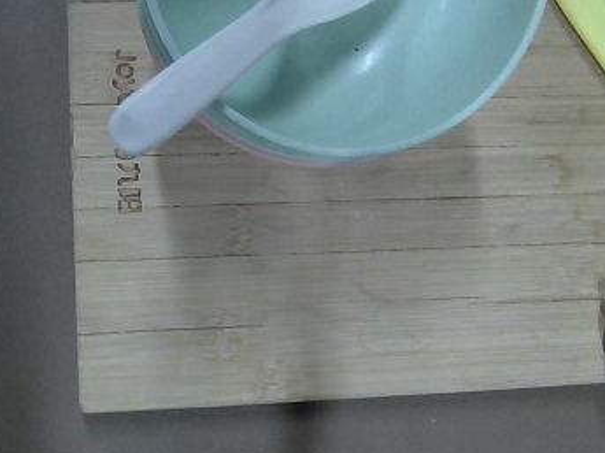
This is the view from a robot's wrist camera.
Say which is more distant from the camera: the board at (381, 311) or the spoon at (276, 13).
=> The board.
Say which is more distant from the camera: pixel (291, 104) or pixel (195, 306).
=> Pixel (195, 306).
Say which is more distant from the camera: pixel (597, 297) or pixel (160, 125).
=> Pixel (597, 297).
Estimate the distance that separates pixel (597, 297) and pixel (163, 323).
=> Approx. 7.7 inches.
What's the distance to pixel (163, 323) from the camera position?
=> Approx. 13.6 inches.
